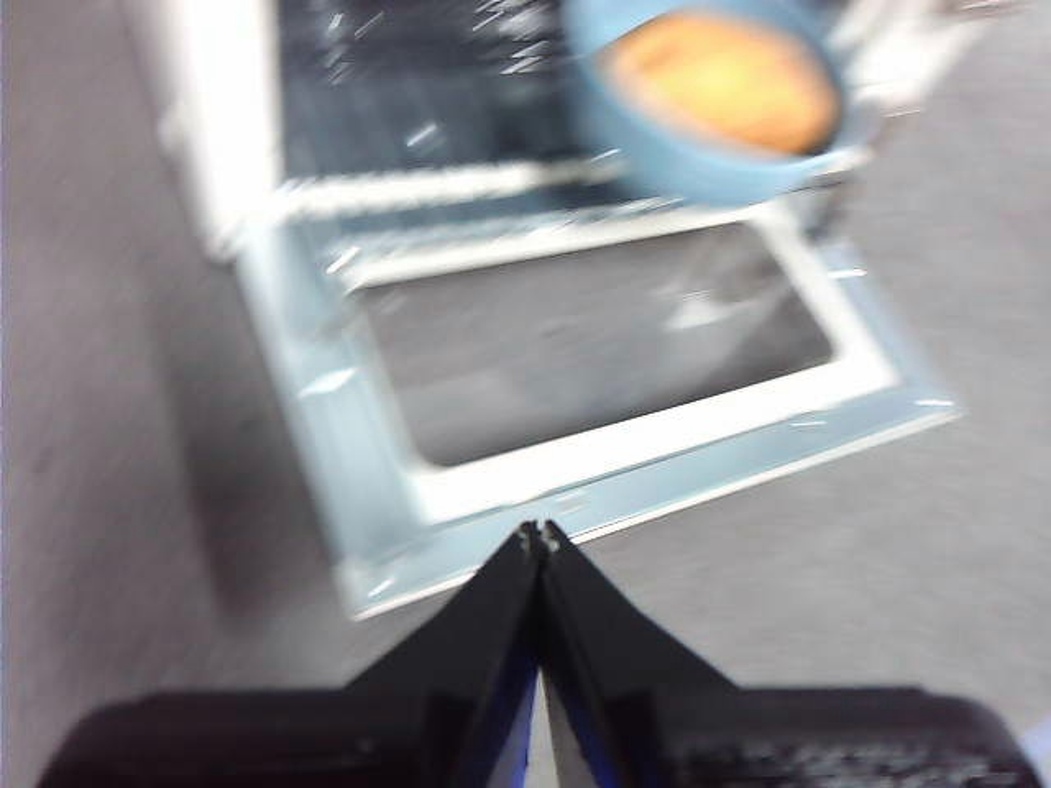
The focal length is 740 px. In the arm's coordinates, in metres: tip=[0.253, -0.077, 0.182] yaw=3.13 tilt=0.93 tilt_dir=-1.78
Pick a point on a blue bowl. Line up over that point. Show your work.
Blue bowl: at (674, 163)
Spot straight below the gripper: (420, 727)
Error right in the image ≈ 0.078 m
Error up in the image ≈ 0.203 m
Image right, in the arm's axes = (cos(yaw), sin(yaw)) = (cos(3.13), sin(3.13)) = (-1.000, 0.012)
Image up, in the arm's axes = (-sin(yaw), cos(yaw)) = (-0.012, -1.000)
Move = error right · image right + error up · image up = 0.078 · (-1.000, 0.012) + 0.203 · (-0.012, -1.000) = (-0.080, -0.202) m
Target = tip + move = (0.253, -0.077) + (-0.080, -0.202) = (0.173, -0.279) m
Length of the move = √((-0.080)² + (-0.202)²) = 0.217 m
Lined up before the move (within 0.02 m)? 0.217 ≥ 0.02, so no
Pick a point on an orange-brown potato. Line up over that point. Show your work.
Orange-brown potato: at (739, 81)
Spot straight below the gripper: (420, 727)
Error right in the image ≈ 0.110 m
Error up in the image ≈ 0.252 m
Image right, in the arm's axes = (cos(yaw), sin(yaw)) = (cos(3.13), sin(3.13)) = (-1.000, 0.012)
Image up, in the arm's axes = (-sin(yaw), cos(yaw)) = (-0.012, -1.000)
Move = error right · image right + error up · image up = 0.110 · (-1.000, 0.012) + 0.252 · (-0.012, -1.000) = (-0.113, -0.251) m
Target = tip + move = (0.253, -0.077) + (-0.113, -0.251) = (0.140, -0.328) m
Length of the move = √((-0.113)² + (-0.251)²) = 0.275 m
Lined up before the move (within 0.02 m)? 0.275 ≥ 0.02, so no
